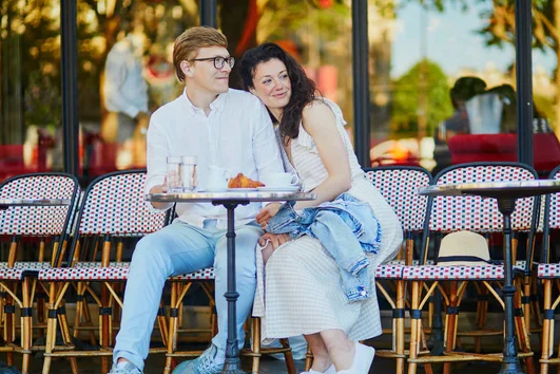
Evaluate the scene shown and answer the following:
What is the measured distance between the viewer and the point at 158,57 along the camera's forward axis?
24.8 ft

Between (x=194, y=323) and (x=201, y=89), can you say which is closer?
(x=201, y=89)

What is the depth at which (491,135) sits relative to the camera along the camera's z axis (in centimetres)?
655

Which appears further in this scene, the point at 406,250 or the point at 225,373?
the point at 406,250

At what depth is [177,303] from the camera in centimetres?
467

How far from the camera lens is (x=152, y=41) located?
7628 millimetres

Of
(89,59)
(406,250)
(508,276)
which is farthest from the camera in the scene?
(89,59)

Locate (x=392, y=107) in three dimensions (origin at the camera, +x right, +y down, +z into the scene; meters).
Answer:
(0.84, -0.59, 7.51)

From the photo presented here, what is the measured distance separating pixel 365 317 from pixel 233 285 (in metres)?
0.65

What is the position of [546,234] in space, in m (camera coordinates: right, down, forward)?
(1.26, 0.22, 4.78)

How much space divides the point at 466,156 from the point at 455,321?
2.11 meters

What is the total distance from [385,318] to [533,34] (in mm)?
2112

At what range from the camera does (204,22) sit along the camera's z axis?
257 inches

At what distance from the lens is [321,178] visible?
4465mm

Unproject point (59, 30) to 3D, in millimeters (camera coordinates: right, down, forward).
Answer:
(-1523, -1082, 6984)

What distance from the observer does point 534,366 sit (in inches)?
196

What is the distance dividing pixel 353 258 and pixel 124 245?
109 inches

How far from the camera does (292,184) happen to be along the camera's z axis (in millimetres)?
4133

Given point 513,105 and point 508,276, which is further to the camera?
point 513,105

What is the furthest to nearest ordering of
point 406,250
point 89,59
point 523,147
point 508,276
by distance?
point 89,59 → point 523,147 → point 406,250 → point 508,276

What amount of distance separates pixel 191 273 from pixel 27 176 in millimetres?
1678

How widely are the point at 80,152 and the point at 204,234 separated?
2.73m

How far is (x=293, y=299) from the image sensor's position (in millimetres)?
4152
